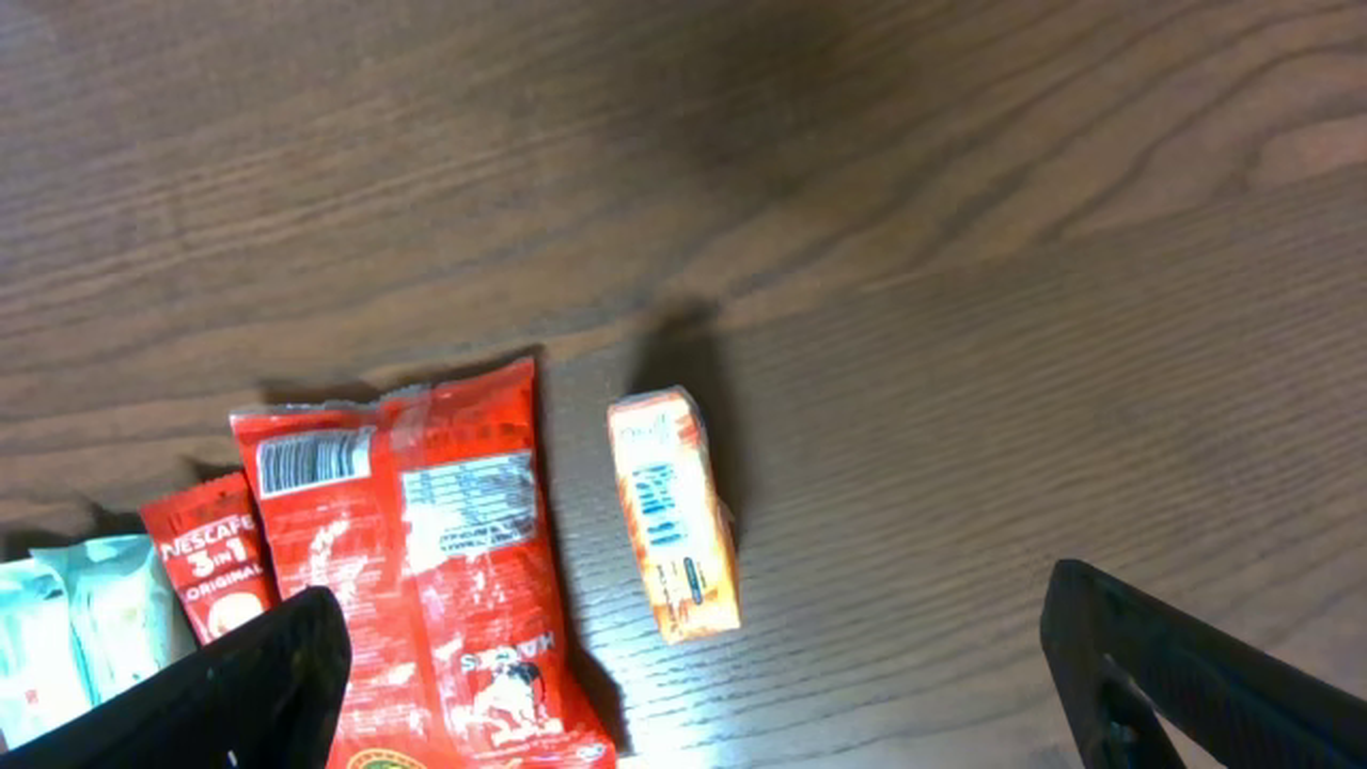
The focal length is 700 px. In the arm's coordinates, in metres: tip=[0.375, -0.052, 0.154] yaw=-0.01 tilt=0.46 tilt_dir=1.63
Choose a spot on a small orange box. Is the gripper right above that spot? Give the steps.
Small orange box: at (667, 490)
Spot straight below the gripper: (692, 509)
Gap right in the picture ≈ -0.007 m
Gap up in the picture ≈ 0.006 m
Picture right, in the arm's axes = (cos(yaw), sin(yaw)) = (cos(-0.01), sin(-0.01)) = (1.000, -0.010)
Picture up, in the arm's axes = (-sin(yaw), cos(yaw)) = (0.010, 1.000)
Move = gap right * picture right + gap up * picture up = -0.007 * (1.000, -0.010) + 0.006 * (0.010, 1.000) = (-0.007, 0.006) m
Target = tip + move = (0.375, -0.052) + (-0.007, 0.006) = (0.368, -0.046) m
Length of the move = sqrt((-0.007)^2 + 0.006^2) = 0.009 m
Lined up (within 0.02 m)? 0.009 < 0.02, so yes
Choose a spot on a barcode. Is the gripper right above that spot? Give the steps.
Barcode: at (306, 460)
Spot straight below the gripper: (692, 509)
Gap right in the picture ≈ -0.133 m
Gap up in the picture ≈ 0.012 m
Picture right, in the arm's axes = (cos(yaw), sin(yaw)) = (cos(-0.01), sin(-0.01)) = (1.000, -0.010)
Picture up, in the arm's axes = (-sin(yaw), cos(yaw)) = (0.010, 1.000)
Move = gap right * picture right + gap up * picture up = -0.133 * (1.000, -0.010) + 0.012 * (0.010, 1.000) = (-0.133, 0.013) m
Target = tip + move = (0.375, -0.052) + (-0.133, 0.013) = (0.242, -0.039) m
Length of the move = sqrt((-0.133)^2 + 0.013^2) = 0.134 m
Lined up (within 0.02 m)? 0.134 >= 0.02, so no
